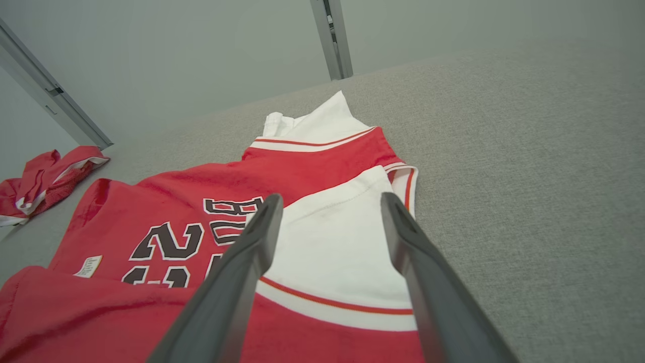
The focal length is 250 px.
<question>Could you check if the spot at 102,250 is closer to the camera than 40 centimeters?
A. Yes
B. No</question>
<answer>A</answer>
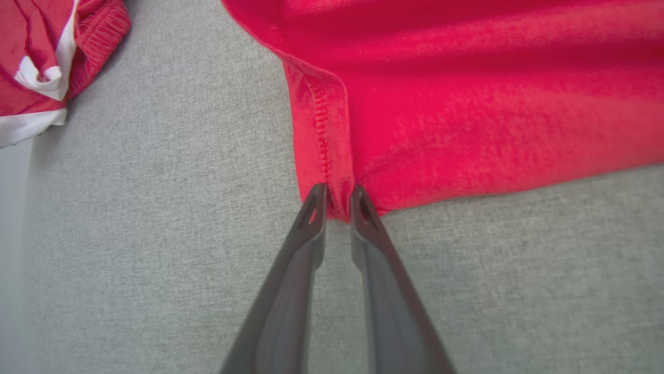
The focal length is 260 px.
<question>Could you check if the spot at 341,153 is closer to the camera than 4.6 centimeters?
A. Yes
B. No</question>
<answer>B</answer>
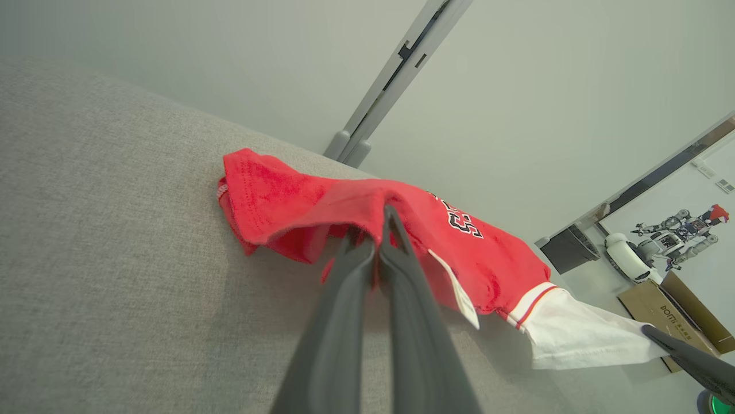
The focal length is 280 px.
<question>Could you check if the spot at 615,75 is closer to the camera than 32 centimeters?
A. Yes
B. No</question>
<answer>B</answer>
